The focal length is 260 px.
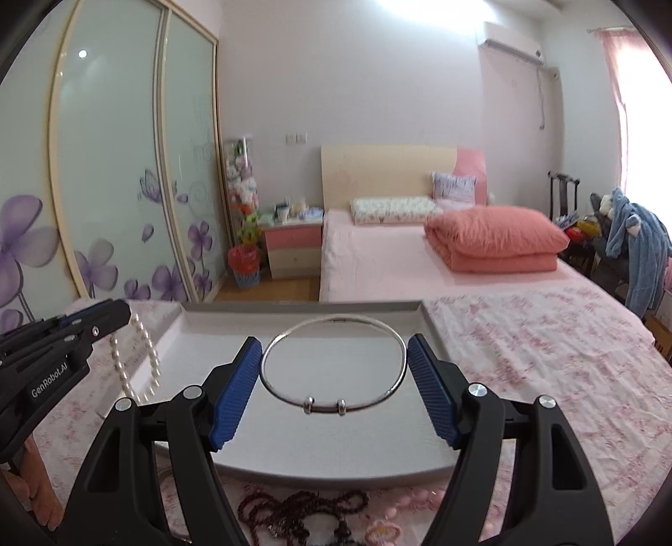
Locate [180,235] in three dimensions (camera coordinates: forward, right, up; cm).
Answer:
(141.4, -98.0, 23.3)

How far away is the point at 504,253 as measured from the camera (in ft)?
3.209

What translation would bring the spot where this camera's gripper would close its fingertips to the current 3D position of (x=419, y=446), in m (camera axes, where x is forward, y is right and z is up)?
(0.033, 0.065, -0.100)

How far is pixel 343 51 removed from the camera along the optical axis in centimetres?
160.3

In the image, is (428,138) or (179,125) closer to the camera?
(179,125)

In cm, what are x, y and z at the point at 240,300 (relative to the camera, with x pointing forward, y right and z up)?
(181.0, -70.3, -20.4)

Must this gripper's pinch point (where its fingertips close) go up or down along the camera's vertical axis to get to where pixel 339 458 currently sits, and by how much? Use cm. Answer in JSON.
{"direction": "down", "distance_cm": 10.5}

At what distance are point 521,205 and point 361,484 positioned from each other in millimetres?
2936

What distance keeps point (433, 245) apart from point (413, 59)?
1.737 metres

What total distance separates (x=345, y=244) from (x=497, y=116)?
2.044 meters

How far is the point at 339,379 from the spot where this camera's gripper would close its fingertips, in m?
0.127

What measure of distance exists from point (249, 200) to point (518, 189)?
2607 millimetres

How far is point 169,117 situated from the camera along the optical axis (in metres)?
1.153

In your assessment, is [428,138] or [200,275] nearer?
[200,275]

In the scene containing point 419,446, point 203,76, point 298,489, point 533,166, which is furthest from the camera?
point 533,166

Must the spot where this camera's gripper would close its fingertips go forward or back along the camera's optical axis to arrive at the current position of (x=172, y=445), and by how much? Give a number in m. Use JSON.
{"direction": "back", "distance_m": 0.083}

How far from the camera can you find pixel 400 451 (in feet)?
0.531

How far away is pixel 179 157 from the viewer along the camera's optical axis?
1350mm

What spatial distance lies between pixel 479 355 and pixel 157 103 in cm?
179.0

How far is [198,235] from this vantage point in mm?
1660

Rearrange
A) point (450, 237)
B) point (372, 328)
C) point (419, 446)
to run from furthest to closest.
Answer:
1. point (450, 237)
2. point (372, 328)
3. point (419, 446)

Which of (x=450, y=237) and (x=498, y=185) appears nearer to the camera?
(x=450, y=237)

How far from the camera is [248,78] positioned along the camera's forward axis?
1680mm

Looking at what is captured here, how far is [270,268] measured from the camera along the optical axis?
2.037m

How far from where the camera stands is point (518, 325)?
282 millimetres

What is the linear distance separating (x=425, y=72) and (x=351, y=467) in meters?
2.549

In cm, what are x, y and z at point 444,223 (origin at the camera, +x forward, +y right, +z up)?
(119.1, 54.1, 24.3)
